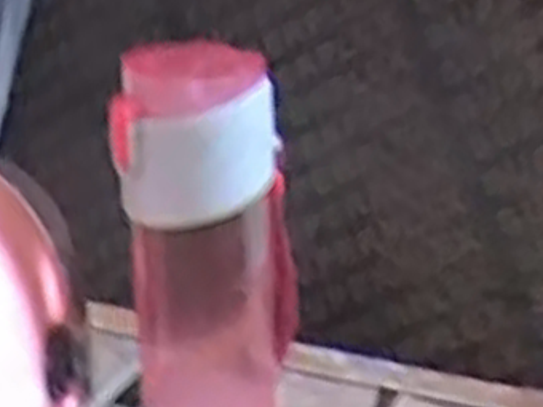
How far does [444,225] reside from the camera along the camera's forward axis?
135.7 cm

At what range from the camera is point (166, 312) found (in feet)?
1.952

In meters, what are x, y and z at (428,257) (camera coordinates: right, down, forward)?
(0.180, 0.062, 1.353)

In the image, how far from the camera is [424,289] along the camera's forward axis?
1354mm

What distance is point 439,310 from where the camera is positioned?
1341 mm

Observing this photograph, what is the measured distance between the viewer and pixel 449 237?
1355mm

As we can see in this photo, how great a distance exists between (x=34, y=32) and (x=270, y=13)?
38.6 cm

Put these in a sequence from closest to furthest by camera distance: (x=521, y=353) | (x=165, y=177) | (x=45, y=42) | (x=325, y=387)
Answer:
(x=165, y=177), (x=325, y=387), (x=521, y=353), (x=45, y=42)

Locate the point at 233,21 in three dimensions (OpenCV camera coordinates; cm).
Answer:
(-4.8, -23.4, 154.5)

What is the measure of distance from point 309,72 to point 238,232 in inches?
37.18

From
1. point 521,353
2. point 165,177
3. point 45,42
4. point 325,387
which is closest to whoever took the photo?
point 165,177

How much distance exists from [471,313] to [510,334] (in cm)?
4.9

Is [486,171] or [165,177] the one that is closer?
[165,177]

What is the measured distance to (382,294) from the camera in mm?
1379

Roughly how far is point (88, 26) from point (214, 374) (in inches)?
44.24

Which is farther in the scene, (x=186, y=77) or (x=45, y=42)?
(x=45, y=42)

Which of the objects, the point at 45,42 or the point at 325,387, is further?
the point at 45,42

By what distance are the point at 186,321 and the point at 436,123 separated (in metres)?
0.839

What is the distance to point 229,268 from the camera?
580 mm

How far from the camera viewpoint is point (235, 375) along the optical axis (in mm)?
609

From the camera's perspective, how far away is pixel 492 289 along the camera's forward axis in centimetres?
130.8

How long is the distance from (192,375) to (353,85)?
0.859m

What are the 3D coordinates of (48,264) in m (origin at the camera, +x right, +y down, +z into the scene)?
(-0.113, 0.031, 0.614)
